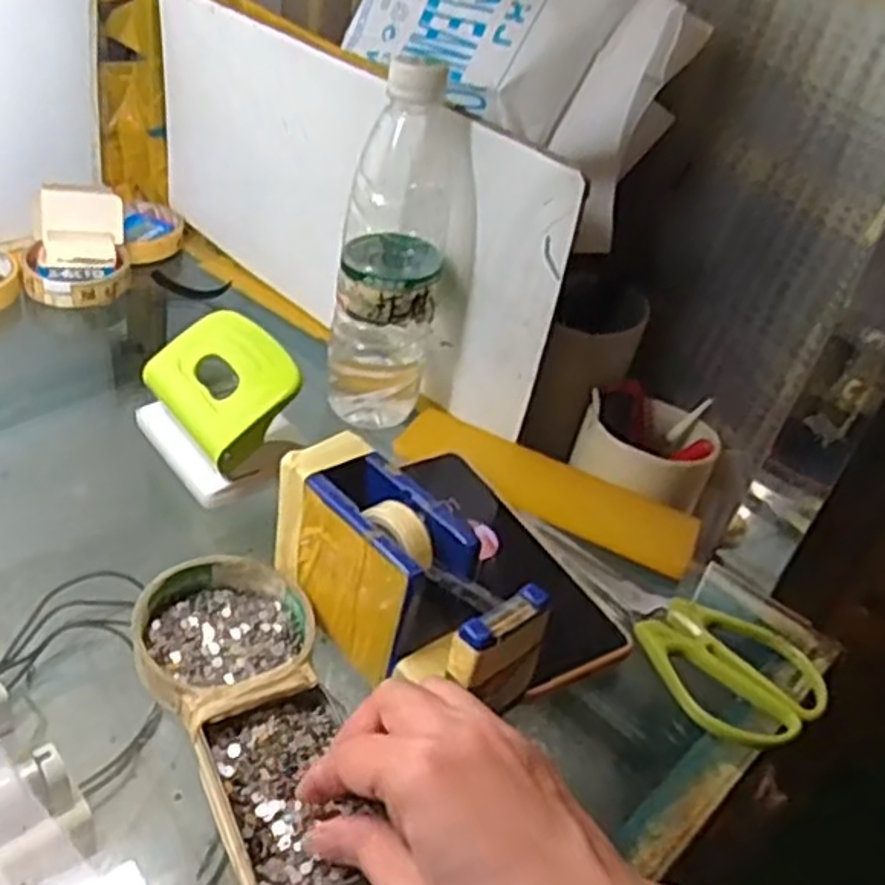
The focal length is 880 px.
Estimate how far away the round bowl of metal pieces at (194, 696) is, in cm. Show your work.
Edge pixels: (137, 672), (305, 594)
Real span ≈ 8.7 cm
Apparent span = √((305 - 137)² + (672 - 594)²) = 185 px
Distance from the camera = focal length × real span / apparent span = 880 × 8.7 / 185 = 41.4 cm
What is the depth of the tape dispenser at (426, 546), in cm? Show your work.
Edge pixels: (279, 473), (527, 691)
Real span ≈ 15.2 cm
Apparent span = √((527 - 279)² + (691 - 473)²) = 330 px
Distance from the camera = focal length × real span / apparent span = 880 × 15.2 / 330 = 40.5 cm
